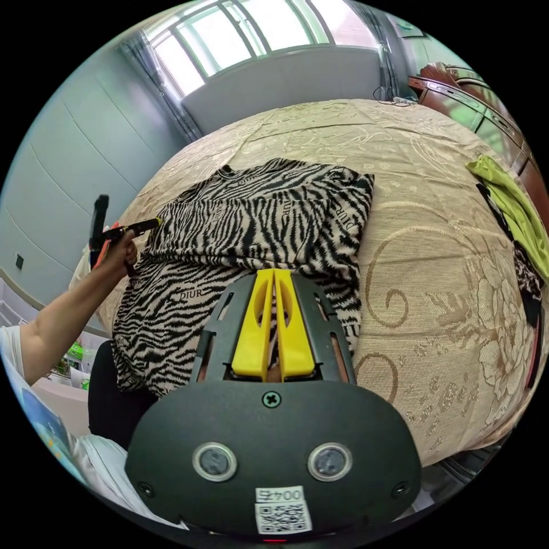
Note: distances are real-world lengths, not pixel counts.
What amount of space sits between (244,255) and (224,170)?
402 millimetres

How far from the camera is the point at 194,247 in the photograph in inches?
13.34

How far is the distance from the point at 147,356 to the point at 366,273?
0.447 metres

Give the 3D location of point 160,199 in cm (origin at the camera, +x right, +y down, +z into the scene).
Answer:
(-62.9, -42.4, 66.7)

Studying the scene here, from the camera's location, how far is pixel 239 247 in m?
0.278

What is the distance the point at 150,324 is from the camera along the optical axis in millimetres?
285

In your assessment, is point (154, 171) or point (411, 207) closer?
point (411, 207)

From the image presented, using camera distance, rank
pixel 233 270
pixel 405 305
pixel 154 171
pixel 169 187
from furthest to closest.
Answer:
pixel 154 171 → pixel 169 187 → pixel 233 270 → pixel 405 305

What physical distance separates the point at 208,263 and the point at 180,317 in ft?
0.390

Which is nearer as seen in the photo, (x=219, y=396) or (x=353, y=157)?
(x=219, y=396)

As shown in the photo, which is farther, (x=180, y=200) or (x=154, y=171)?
(x=154, y=171)

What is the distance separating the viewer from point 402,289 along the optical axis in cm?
18.4

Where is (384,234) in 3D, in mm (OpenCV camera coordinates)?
(181, -72, 226)

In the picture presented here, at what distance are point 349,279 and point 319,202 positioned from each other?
0.158 metres

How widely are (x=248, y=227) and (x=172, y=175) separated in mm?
1003

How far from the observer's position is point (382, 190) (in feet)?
0.870

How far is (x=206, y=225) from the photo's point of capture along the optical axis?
36.5 cm

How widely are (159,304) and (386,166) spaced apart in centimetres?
65.4

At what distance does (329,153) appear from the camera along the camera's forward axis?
0.376m

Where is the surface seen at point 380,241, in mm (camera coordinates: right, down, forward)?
(169, -60, 224)

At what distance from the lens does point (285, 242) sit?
0.872 ft

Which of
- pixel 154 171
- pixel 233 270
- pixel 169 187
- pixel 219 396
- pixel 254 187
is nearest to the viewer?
pixel 219 396

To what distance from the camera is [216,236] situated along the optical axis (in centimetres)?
33.5
